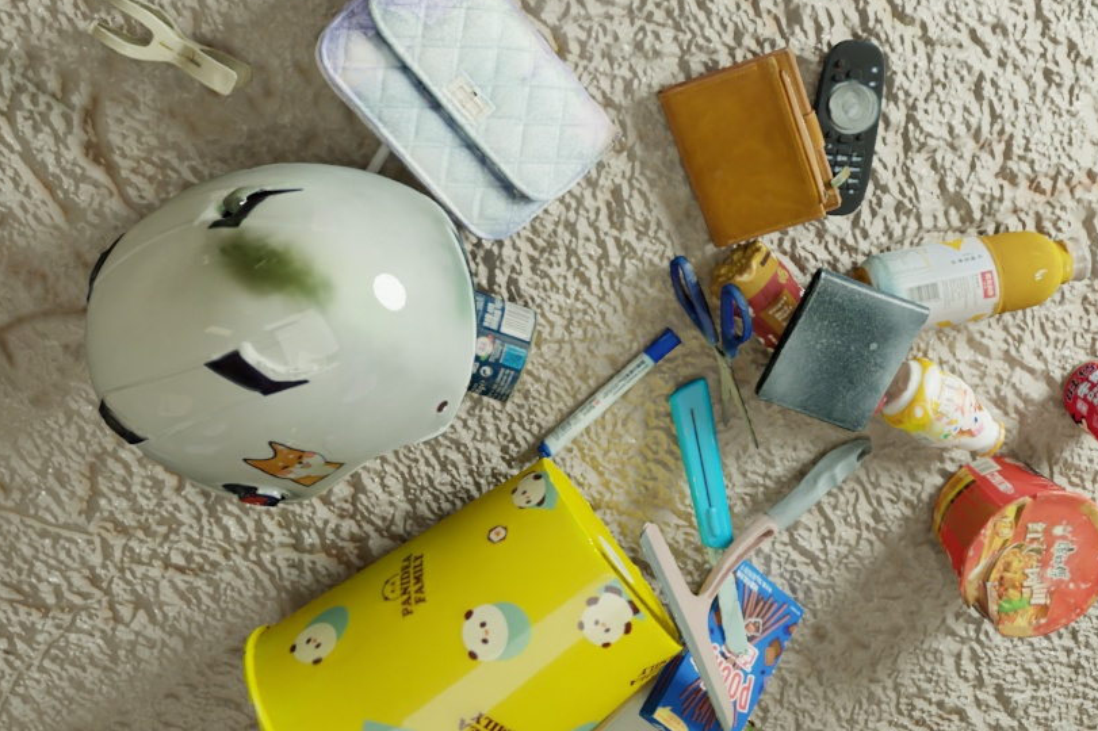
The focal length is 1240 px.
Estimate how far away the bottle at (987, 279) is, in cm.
100.4
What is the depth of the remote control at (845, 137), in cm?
96.1
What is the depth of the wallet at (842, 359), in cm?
96.2
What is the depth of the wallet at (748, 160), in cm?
93.8
